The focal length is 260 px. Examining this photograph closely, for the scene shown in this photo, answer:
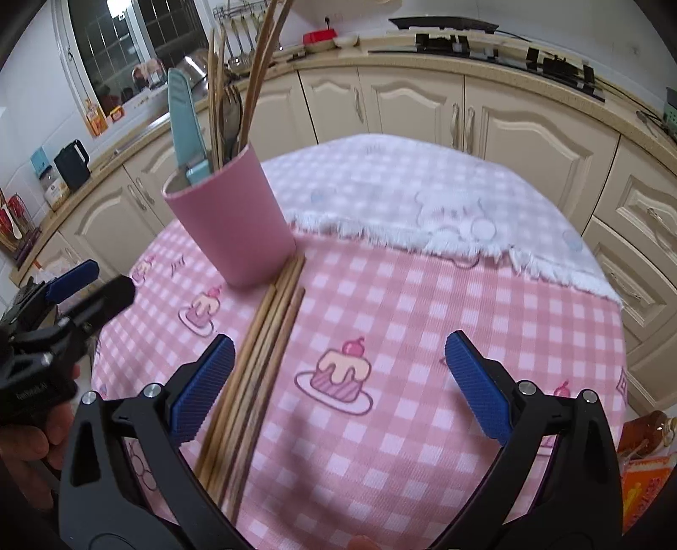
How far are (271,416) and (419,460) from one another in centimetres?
9.8

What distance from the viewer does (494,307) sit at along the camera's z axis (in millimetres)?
166

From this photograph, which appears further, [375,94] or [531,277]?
[375,94]

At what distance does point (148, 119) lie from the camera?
3.365ft

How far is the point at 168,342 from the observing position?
0.659 feet

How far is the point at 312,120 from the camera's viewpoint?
45.53 inches

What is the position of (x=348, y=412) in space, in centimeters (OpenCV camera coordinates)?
(0.4, 9.5, 14.3)

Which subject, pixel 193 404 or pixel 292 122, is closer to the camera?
pixel 193 404

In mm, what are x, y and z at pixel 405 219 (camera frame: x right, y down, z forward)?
(60, -38, 237)

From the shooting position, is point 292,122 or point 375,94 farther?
point 292,122

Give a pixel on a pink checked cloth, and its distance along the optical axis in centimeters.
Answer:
[406, 423], 13.1 centimeters

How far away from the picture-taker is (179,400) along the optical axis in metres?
0.06

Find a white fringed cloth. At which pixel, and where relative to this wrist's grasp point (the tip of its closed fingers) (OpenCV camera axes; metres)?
(423,199), offset (0.081, -0.098, 0.118)

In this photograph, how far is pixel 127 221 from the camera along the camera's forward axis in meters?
0.83

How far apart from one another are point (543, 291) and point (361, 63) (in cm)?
85.4

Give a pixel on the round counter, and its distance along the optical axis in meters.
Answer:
(487, 322), 0.160 meters

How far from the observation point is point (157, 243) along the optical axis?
0.32m

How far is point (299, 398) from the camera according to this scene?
154mm

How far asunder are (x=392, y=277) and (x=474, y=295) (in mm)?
66

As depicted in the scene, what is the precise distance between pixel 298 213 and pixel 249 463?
0.780 feet
